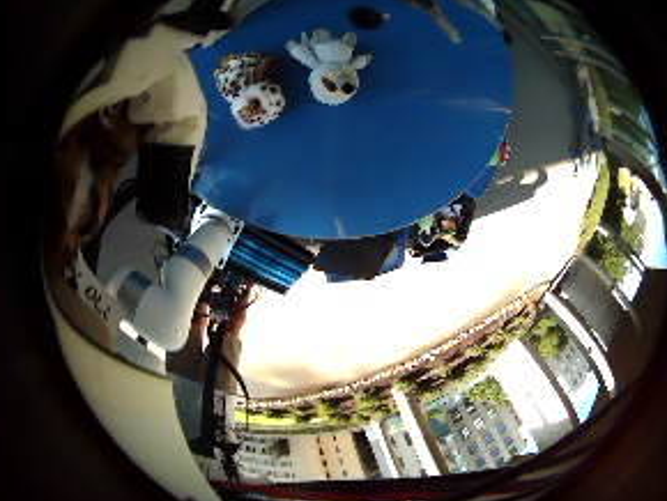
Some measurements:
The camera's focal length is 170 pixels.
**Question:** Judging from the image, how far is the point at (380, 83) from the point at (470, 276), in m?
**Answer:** 2.929 m

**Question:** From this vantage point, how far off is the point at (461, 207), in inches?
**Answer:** 40.8 in

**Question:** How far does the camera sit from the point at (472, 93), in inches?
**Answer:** 9.3 in

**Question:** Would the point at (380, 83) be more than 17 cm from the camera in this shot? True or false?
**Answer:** true

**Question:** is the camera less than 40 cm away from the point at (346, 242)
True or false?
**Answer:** false

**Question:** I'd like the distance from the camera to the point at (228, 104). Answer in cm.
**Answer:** 23.7 cm

